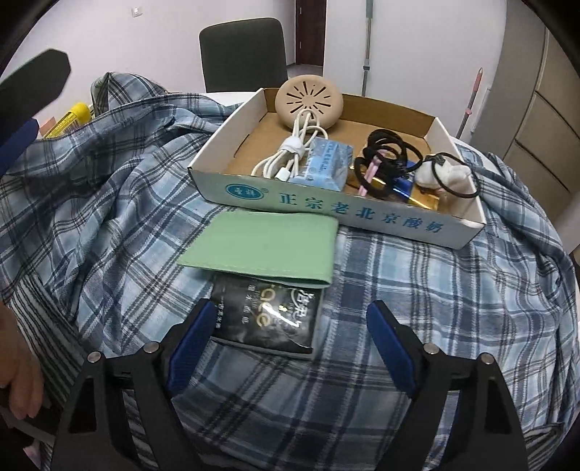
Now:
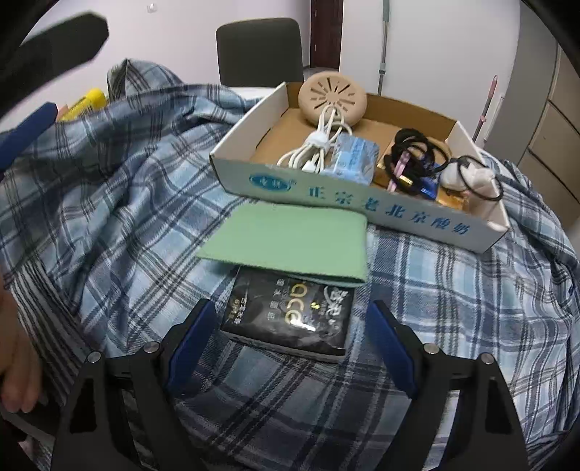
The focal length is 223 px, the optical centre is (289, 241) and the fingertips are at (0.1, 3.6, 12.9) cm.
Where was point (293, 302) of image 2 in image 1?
[263, 306]
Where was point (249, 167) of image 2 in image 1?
[224, 178]
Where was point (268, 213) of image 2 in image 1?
[244, 221]
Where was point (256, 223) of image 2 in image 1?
[233, 230]
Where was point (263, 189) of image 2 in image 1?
[238, 198]
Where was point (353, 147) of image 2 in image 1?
[326, 151]
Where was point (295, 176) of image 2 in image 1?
[267, 185]
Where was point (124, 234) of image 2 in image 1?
[113, 246]
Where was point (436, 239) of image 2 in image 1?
[410, 237]
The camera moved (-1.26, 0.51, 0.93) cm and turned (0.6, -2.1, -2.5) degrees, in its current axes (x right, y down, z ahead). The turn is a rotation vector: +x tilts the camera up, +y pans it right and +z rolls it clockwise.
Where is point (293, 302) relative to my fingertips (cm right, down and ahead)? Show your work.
In image 1: (263, 306)
Lens distortion: small
Without the rotation = (263, 306) rotated by (-0.6, 2.1, 2.5) degrees = (268, 307)
Shift in x = 268 − 293 = -25 px
Pixels from centre = 268 − 289 = -21 px
Depth = (focal length × move right − pixels from centre × move ahead) ÷ shift = (223 × (-1.26) − (-21) × 0.93) ÷ (-25) = (-280.98 − (-19.53)) ÷ (-25) = -261.45 ÷ (-25) = 10.5 cm
Right of the camera = (x − centre x) × depth ÷ focal length = (293 − 289) × 10.5 ÷ 223 = 0.2 cm
Down from the camera = (y − centre y) × depth ÷ focal length = (302 − 241) × 10.5 ÷ 223 = 2.9 cm
From the fingertips = (right, down, depth) − fingertips = (0.2, 2.9, 10.5) − (0.1, 3.6, 12.9) = (0.1, -0.7, -2.4) cm
If I closed now, would that point be between the fingertips? maybe
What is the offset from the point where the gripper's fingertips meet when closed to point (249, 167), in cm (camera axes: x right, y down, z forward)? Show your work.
In image 1: (224, 178)
Lens distortion: too large to triangulate
Depth ≈ 14.9 cm
Right of the camera ≈ -2.8 cm
Down from the camera ≈ -5.2 cm
From the fingertips = (right, down, depth) − fingertips = (-2.8, -5.2, 14.9) − (0.1, 3.6, 12.9) = (-2.9, -8.8, 2.0) cm
If I closed now, would that point be between the fingertips? no
